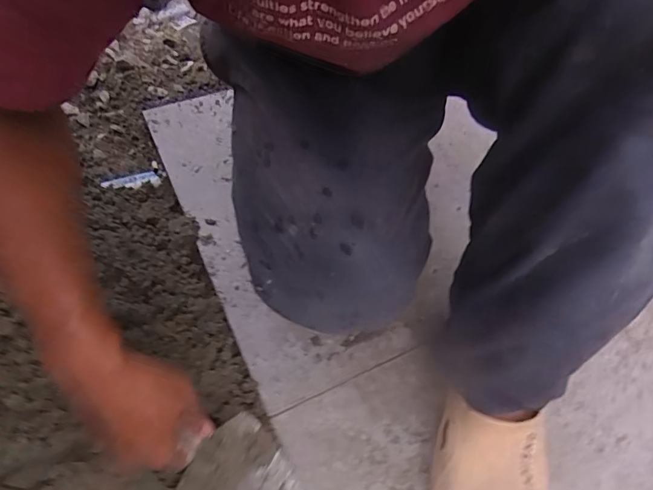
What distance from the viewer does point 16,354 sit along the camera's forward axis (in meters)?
0.51

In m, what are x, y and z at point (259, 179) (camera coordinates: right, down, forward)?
(-0.059, -0.057, 0.403)

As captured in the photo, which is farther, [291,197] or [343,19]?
[291,197]

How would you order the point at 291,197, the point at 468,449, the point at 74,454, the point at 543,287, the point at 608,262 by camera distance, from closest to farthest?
the point at 608,262 < the point at 543,287 < the point at 291,197 < the point at 468,449 < the point at 74,454

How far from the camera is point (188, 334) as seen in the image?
55.9cm

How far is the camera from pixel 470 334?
14.91 inches

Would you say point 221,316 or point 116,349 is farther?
point 221,316

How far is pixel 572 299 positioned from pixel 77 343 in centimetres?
34.0

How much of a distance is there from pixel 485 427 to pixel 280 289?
0.766 ft

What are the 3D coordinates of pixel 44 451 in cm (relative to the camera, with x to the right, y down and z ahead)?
(-28.9, 21.1, 47.2)

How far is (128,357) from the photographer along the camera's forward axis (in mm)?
337

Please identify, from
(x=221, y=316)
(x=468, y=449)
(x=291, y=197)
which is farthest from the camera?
(x=221, y=316)

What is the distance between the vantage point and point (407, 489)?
1.546 ft

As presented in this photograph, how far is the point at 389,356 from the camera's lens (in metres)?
0.56

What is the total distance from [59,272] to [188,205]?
14.82 inches

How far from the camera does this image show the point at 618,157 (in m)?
0.25

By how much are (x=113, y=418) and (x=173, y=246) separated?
0.34 m

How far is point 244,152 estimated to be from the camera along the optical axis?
43.1 centimetres

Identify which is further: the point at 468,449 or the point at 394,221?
the point at 468,449

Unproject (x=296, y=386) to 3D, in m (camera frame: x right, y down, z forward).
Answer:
(-0.035, 0.163, 0.533)

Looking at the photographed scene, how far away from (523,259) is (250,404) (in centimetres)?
34.5

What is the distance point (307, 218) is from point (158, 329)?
295 mm

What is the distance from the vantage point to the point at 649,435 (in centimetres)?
50.8
